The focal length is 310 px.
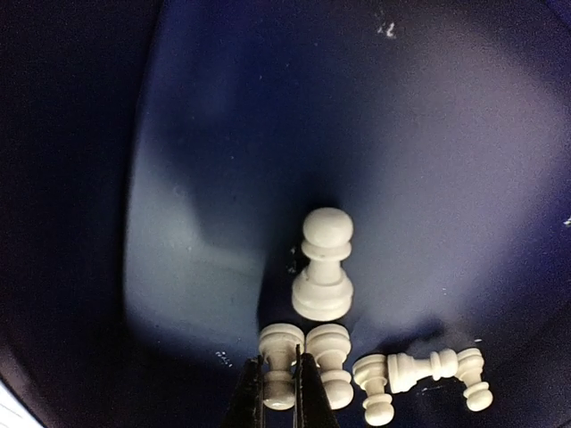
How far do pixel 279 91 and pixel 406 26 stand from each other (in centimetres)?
3.1

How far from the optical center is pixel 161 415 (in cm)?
9.8

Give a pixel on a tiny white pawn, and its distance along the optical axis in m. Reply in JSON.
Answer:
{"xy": [279, 342], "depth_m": 0.095}

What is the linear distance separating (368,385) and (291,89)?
0.346 feet

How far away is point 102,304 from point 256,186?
5.7 cm

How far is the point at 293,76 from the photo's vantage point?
0.06m

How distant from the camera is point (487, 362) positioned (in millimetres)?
115

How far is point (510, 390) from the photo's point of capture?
0.331 feet

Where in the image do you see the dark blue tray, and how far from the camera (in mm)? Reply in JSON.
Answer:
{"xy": [222, 177], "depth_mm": 72}

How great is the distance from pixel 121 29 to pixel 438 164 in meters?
0.07

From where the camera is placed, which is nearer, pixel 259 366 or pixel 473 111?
pixel 473 111

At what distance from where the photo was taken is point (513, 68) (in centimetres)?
5.4

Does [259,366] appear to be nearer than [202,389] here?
Yes

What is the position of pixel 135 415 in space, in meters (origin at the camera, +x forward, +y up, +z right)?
(0.092, -0.078, -0.056)

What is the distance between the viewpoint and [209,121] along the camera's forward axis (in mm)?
65

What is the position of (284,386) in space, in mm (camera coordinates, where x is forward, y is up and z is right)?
(84, -53, 2)

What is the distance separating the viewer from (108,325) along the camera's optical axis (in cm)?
8.4

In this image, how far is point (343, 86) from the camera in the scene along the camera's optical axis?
0.198 ft
